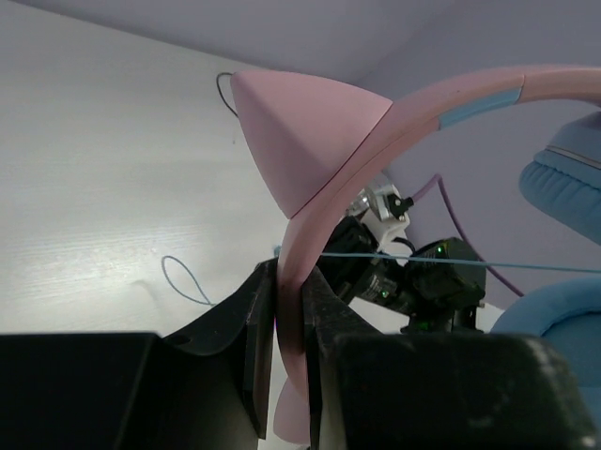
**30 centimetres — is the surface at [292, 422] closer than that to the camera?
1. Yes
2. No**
1

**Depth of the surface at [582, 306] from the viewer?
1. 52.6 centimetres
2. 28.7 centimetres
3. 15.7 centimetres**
3

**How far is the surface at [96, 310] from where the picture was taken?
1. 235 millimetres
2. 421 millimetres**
2

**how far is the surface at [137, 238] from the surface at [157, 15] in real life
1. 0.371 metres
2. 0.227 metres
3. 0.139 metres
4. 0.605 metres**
1

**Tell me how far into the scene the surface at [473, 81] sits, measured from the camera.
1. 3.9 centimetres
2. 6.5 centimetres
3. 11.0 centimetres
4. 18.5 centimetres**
3

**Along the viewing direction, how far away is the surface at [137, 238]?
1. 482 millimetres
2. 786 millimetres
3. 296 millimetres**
1

